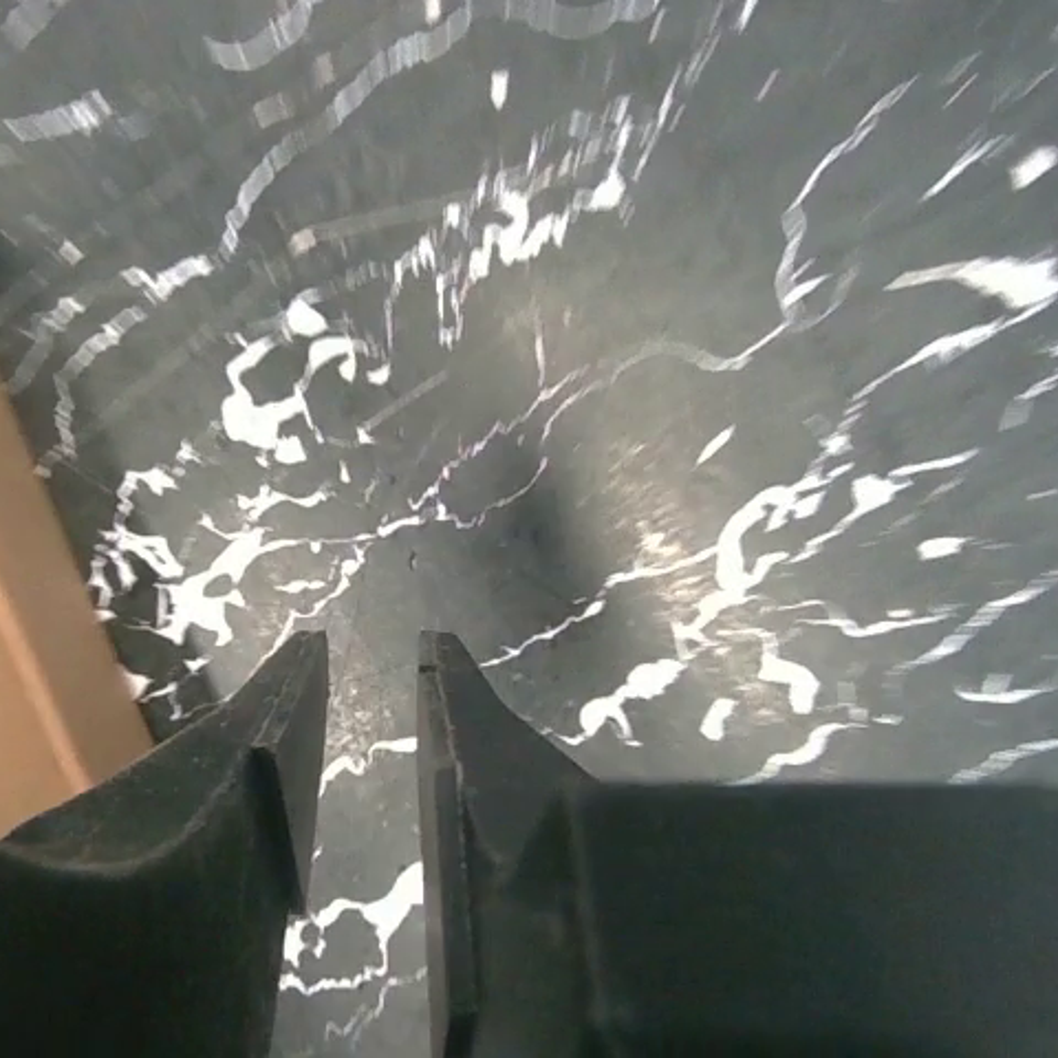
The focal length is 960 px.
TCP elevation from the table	10 centimetres
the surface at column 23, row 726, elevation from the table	5 centimetres
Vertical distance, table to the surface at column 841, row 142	0 centimetres
